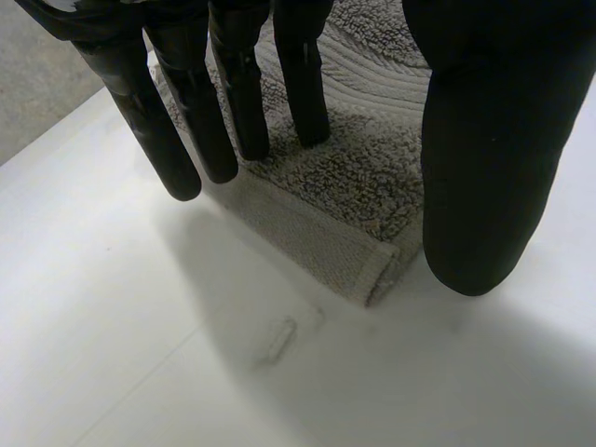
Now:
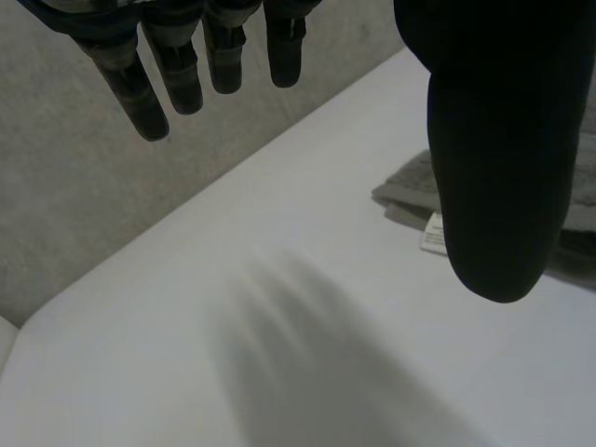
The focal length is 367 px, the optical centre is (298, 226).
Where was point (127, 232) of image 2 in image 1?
[43, 117]
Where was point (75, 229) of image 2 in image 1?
out of view
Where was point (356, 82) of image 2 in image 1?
out of view
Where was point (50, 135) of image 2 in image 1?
out of view
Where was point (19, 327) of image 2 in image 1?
out of view
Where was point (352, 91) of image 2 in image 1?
out of view
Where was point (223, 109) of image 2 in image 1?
out of view
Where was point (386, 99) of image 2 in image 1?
out of view
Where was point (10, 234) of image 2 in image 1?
out of view
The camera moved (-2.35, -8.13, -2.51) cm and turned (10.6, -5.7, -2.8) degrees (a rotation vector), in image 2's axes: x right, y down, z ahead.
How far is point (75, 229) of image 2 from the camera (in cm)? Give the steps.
Match in image 1: out of view, so can't triangulate
Depth: about 56.6 cm
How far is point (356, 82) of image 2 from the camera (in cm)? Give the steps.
Match in image 1: out of view, so can't triangulate
Depth: about 70.8 cm
